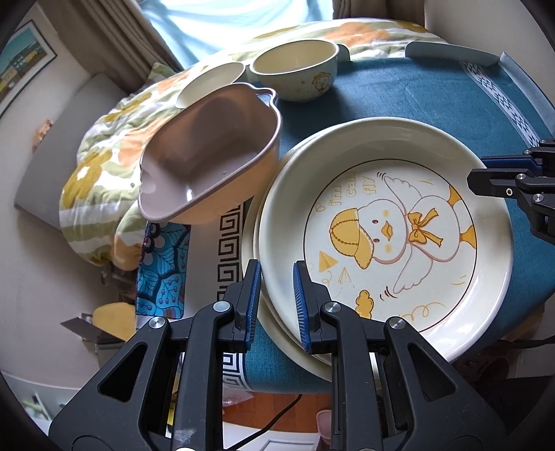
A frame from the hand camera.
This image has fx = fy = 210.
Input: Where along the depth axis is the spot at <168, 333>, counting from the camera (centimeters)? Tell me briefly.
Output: Measured from the camera, the spot at <168, 333> is 6.1cm away.
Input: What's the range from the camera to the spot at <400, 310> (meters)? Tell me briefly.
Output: The spot at <400, 310> is at a depth of 0.111m.
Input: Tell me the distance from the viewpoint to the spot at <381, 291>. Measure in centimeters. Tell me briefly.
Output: The estimated depth of the spot at <381, 291> from the camera is 12.1cm.
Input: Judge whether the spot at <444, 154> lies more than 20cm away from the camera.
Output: no
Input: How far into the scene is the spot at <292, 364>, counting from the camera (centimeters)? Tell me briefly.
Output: The distance from the camera to the spot at <292, 364> is 13.3cm.
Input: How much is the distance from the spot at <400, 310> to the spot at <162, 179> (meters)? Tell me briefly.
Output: The distance of the spot at <400, 310> from the spot at <162, 179> is about 0.261m.
